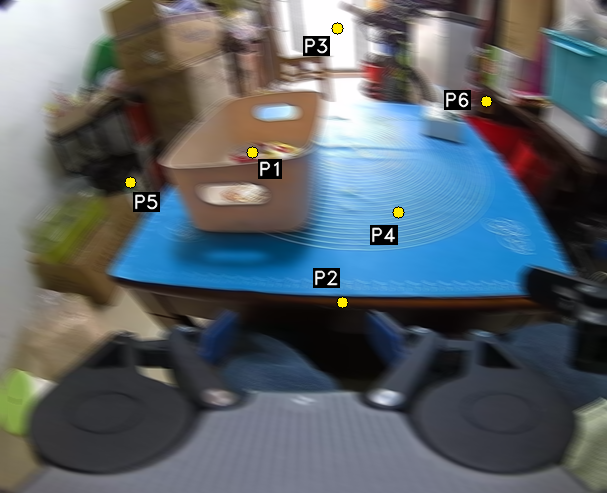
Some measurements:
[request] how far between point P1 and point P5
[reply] about 32.4 in
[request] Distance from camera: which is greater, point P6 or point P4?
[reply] point P6
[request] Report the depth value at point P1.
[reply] about 21.5 in
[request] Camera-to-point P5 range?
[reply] about 41.1 in
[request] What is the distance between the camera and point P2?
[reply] about 11.8 in
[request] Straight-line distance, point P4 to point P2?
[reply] about 6.7 in
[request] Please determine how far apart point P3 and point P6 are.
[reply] about 87.2 in
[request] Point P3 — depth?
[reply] about 96.2 in
